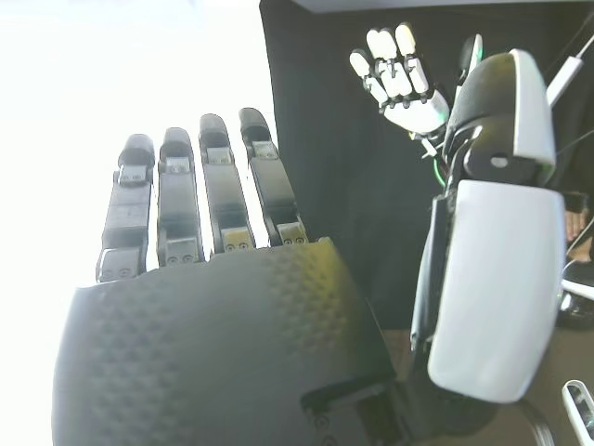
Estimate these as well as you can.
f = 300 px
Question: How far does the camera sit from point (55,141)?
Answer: about 36.5 cm

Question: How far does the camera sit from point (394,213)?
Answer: about 74.7 cm

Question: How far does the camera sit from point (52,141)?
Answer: about 36.4 cm

